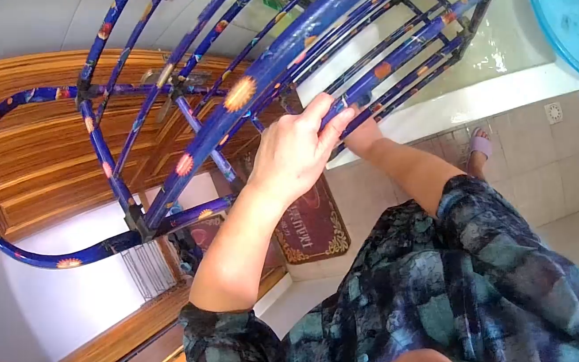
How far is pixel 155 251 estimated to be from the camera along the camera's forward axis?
93.74 inches

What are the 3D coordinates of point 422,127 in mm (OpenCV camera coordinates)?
(286, -119, 535)

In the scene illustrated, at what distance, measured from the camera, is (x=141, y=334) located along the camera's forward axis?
1.663m

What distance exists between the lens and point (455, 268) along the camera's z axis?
201 millimetres

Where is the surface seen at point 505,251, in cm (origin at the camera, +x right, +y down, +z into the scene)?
(18.1, 5.8, 17.1)

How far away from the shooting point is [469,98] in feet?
1.590

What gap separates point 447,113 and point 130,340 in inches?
93.56

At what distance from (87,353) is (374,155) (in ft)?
8.456

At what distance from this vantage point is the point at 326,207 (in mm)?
1560

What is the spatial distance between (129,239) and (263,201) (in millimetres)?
138

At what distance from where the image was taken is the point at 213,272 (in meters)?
0.298

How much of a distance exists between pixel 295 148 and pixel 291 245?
1493mm

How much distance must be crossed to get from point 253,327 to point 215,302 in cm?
5.6

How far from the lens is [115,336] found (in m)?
1.633

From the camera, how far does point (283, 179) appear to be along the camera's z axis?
27.3 cm

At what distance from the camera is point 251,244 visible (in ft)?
0.943

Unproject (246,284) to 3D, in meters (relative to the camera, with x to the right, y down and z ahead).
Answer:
(-0.054, 0.124, 0.313)
